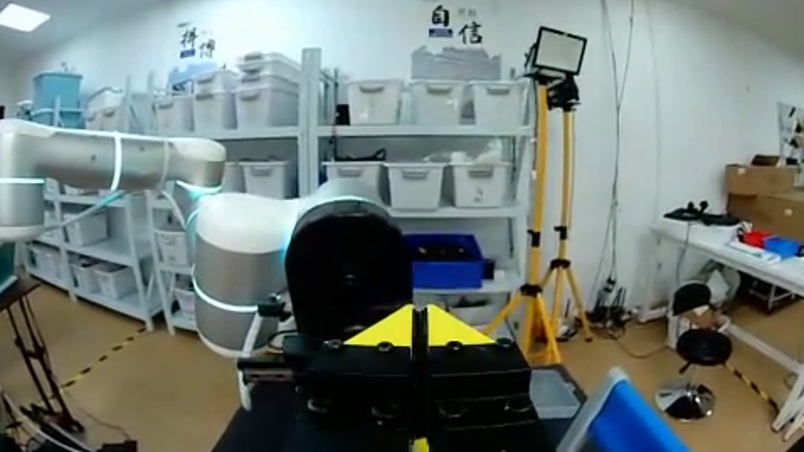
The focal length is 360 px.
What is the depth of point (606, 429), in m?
0.25
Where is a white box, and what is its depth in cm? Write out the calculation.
Location: (412, 182)
Edge pixels: (389, 185), (441, 185)
Size in the image = 441 − 389 = 52 px
Physical size ≈ 25.2 cm
Depth = focal length × physical size / size in the image = 360 × 25.2 / 52 = 174.5 cm
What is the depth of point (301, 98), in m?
1.75
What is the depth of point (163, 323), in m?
1.99
